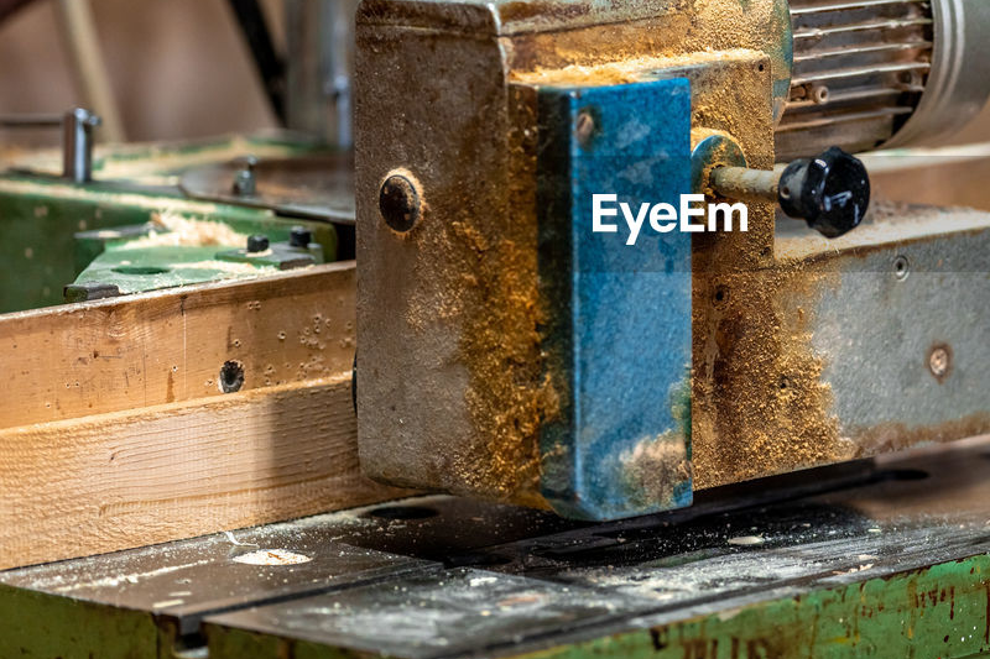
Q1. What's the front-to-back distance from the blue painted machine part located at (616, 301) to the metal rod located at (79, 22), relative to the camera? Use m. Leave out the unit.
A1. 0.74

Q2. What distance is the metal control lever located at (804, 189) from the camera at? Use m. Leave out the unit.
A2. 1.63

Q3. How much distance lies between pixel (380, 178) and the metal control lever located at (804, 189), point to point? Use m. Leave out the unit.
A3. 0.22

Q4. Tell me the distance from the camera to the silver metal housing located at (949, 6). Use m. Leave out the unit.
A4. 1.83

